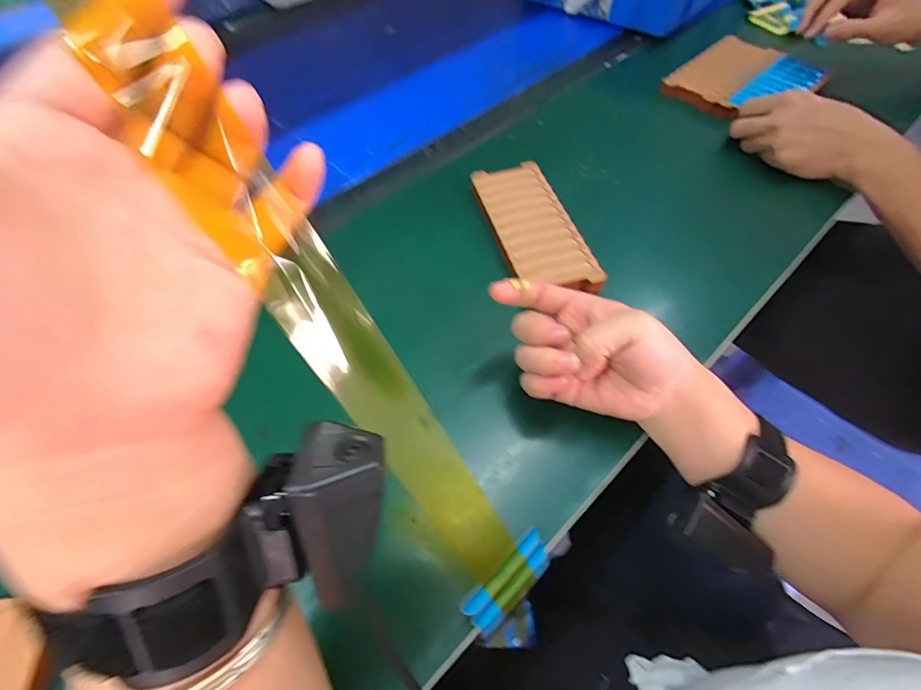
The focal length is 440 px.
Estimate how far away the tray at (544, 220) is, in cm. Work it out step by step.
Edges: (516, 166), (595, 293)
Real size: about 14.7 cm
Size in pixels = sqrt((595 - 516)^2 + (293 - 166)^2) = 150 px
Depth = focal length * real size / size in pixels = 440 * 14.7 / 150 = 43.1 cm
